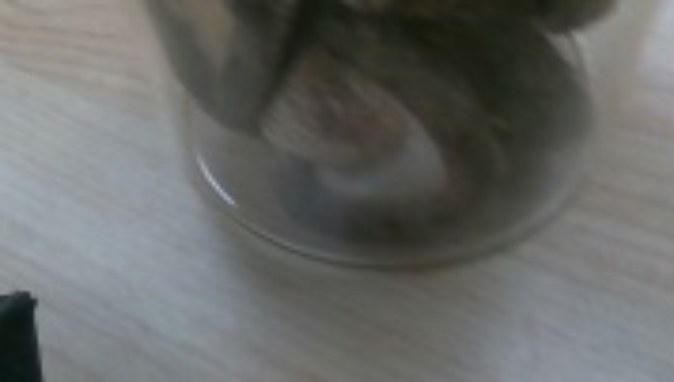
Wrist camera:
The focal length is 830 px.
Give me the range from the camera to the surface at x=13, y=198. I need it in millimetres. Roughly 116 millimetres.
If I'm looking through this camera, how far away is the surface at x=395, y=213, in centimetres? Roughly 10.0 centimetres.
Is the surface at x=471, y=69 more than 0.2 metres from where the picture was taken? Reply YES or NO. NO.
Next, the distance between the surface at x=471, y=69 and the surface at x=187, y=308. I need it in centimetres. Roughly 4.7 centimetres.
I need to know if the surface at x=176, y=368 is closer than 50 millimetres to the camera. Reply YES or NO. NO.
